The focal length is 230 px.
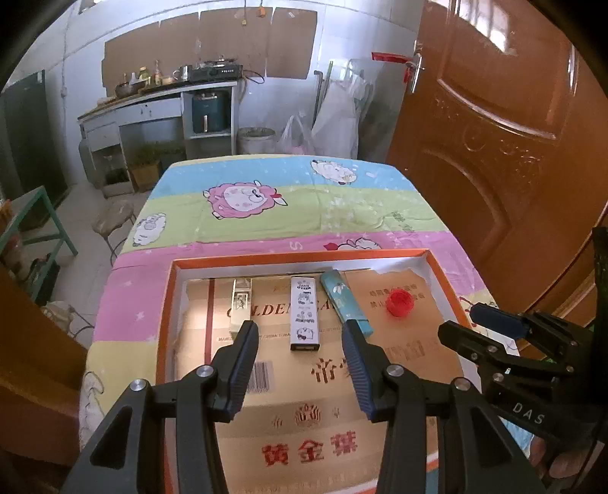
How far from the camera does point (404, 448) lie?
1.74 inches

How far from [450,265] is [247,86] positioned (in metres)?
1.83

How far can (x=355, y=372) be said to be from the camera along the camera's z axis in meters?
0.09

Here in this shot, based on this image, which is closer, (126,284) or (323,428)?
(323,428)

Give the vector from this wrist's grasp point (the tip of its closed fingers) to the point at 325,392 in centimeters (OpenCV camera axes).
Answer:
(1.9, 7.2, 4.4)

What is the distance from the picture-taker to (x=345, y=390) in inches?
6.97

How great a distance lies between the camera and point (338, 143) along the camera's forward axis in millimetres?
1211

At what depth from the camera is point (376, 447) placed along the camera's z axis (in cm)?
14.5

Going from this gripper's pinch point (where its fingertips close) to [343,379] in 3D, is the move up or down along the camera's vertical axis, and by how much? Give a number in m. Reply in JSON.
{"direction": "down", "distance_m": 0.063}

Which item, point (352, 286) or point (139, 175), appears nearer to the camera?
point (352, 286)

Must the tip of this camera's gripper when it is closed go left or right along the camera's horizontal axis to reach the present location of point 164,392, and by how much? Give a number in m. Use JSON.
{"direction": "left", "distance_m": 0.051}

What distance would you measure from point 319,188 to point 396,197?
157 mm

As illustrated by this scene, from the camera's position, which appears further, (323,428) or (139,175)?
(139,175)

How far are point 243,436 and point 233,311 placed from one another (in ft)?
0.36

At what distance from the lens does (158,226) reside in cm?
28.9

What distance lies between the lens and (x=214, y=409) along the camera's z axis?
64mm

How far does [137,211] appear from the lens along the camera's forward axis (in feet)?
4.20

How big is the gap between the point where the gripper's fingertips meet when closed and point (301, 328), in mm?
72

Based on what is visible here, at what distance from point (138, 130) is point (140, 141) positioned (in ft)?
0.34

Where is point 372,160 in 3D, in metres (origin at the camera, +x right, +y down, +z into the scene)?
(0.448, -0.668, 1.334)

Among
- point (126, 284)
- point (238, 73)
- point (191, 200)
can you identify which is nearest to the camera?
point (126, 284)

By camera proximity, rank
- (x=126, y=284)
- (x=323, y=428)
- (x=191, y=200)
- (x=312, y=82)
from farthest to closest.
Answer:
(x=312, y=82)
(x=191, y=200)
(x=126, y=284)
(x=323, y=428)

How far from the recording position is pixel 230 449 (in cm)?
13.4

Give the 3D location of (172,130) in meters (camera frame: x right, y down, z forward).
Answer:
(-0.986, -1.027, 1.351)

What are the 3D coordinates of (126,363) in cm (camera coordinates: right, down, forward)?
(-16.7, 9.4, 16.0)

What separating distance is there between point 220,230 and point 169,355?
0.585 feet

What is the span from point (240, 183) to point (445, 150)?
2.145 feet
